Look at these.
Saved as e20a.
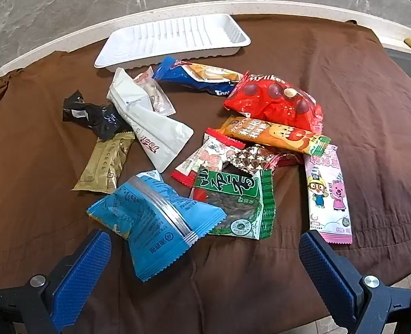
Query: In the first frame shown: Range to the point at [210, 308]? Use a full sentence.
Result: The point at [210, 308] is at a depth of 15.1 centimeters.
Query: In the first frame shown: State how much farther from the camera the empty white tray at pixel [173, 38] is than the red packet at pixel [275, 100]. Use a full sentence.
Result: Compared with the red packet at pixel [275, 100], the empty white tray at pixel [173, 38] is farther from the lens by 19.9 centimeters.
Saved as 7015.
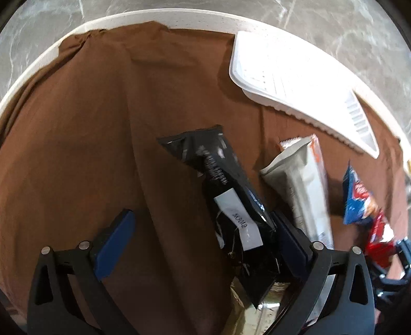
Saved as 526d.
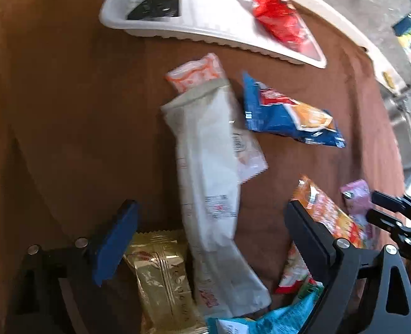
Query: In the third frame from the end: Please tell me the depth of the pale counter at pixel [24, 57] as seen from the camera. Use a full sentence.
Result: The image puts the pale counter at pixel [24, 57] at a depth of 43.2 centimeters.
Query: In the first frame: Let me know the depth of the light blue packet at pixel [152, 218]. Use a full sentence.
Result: The depth of the light blue packet at pixel [152, 218] is 15.9 centimeters.
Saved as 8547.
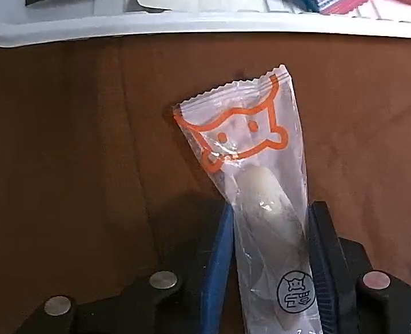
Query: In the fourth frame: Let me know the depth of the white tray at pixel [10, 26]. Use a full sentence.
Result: As far as I can tell, the white tray at pixel [10, 26] is 11.2 centimeters from the camera.
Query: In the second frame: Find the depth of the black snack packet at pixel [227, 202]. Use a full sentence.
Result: The camera is separated from the black snack packet at pixel [227, 202] by 8.7 centimeters.
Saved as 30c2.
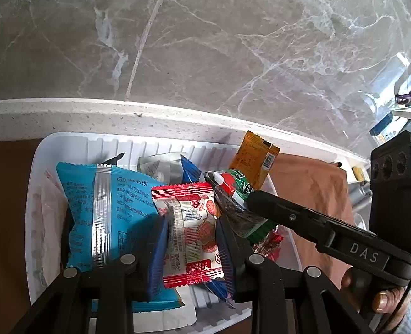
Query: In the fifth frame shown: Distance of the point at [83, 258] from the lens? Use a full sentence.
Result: The range from the camera to the point at [83, 258] is 7.5 centimeters.
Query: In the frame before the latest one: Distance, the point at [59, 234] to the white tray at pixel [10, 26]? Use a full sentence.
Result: The white tray at pixel [10, 26] lies at a distance from the point at [59, 234] of about 7.9 centimeters.
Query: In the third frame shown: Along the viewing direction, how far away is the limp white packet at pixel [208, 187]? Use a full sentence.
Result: The camera is separated from the limp white packet at pixel [208, 187] by 10.0 centimeters.
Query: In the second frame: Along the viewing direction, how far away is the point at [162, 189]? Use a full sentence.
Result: Measured from the camera, the point at [162, 189] is 11.5 centimeters away.
